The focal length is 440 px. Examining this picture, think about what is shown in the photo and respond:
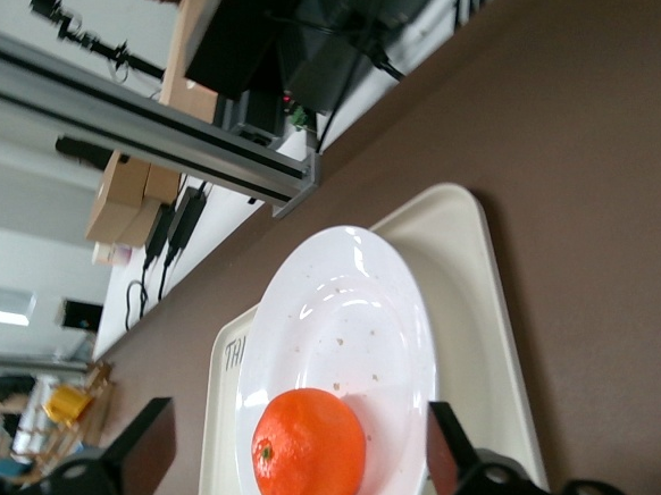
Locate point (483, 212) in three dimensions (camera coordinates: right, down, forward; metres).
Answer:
(0.089, -0.020, 0.255)

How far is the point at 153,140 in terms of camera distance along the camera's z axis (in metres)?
0.392

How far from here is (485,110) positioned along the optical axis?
281mm

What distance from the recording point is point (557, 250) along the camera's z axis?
0.218 metres

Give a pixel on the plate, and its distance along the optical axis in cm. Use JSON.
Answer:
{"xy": [346, 318], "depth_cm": 33.1}

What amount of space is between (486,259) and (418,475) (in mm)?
123

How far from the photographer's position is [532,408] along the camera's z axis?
0.682ft

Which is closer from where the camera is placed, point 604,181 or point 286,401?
point 604,181

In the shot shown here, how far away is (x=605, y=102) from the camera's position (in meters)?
0.217

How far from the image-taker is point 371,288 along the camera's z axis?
1.015 ft

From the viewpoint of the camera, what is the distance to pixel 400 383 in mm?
273

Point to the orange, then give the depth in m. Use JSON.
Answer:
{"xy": [308, 451], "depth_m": 0.254}

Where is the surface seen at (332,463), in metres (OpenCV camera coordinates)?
(0.001, 0.127, 0.255)

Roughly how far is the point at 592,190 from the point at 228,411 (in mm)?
400

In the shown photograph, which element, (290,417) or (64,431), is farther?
(64,431)

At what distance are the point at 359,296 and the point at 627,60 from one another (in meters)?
0.209

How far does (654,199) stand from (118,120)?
0.376m

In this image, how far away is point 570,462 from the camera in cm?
18.8

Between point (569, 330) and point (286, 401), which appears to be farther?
point (286, 401)
